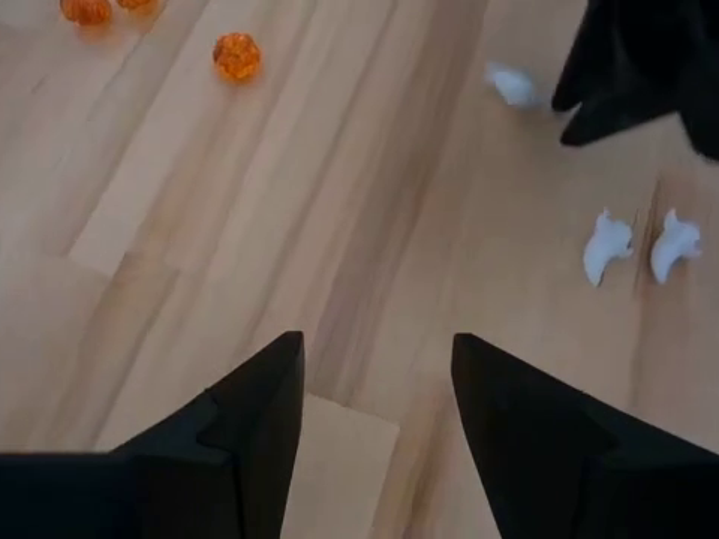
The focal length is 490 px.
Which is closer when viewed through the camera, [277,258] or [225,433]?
[225,433]

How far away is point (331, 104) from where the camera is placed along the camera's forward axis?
0.247 m

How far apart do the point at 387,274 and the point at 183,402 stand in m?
0.102

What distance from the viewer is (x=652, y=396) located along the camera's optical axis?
218mm

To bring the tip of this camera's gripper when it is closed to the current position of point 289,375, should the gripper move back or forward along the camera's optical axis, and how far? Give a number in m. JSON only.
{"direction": "back", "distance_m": 0.025}

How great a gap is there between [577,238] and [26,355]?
0.827ft

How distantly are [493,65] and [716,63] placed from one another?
0.140 meters

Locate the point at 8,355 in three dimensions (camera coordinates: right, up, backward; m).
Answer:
(-0.144, -0.035, -0.191)

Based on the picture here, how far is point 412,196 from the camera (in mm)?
236

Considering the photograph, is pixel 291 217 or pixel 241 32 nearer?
pixel 291 217

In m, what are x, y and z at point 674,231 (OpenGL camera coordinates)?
(0.151, 0.018, -0.236)

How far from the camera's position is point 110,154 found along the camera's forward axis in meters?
0.224

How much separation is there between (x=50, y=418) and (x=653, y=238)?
285mm

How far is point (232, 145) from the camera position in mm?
233

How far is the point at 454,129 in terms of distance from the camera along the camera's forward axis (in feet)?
0.824

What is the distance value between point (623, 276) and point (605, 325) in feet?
0.091

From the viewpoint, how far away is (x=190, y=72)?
0.800 feet

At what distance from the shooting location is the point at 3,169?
21.6 cm

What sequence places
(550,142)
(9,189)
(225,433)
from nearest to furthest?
1. (225,433)
2. (9,189)
3. (550,142)

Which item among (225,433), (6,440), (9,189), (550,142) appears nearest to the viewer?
(225,433)

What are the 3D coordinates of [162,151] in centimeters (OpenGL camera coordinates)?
(-9.4, 5.6, -22.8)

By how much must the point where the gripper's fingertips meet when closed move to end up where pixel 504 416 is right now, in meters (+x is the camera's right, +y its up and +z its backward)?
(0.018, -0.005, 0.028)

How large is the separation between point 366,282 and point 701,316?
161 millimetres

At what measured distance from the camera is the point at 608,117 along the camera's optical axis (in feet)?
0.714

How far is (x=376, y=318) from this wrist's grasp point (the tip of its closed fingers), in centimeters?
10.5

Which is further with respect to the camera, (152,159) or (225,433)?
(152,159)

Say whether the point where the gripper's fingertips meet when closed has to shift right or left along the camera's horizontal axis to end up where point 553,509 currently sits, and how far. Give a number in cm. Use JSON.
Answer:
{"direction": "right", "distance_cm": 2.1}
